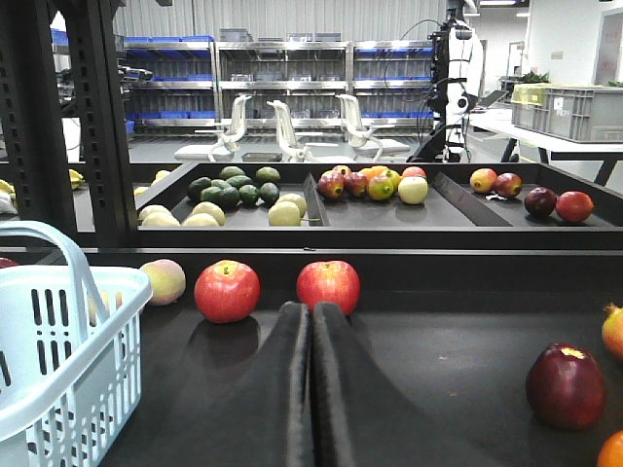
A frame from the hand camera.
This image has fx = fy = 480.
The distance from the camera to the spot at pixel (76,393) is 16.2 in.
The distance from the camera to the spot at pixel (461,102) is 90.2 in.
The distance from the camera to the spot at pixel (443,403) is 22.1 in.
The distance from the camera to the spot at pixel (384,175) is 56.9 in.
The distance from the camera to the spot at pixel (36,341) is 22.7 in.
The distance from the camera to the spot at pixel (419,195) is 53.9 in.
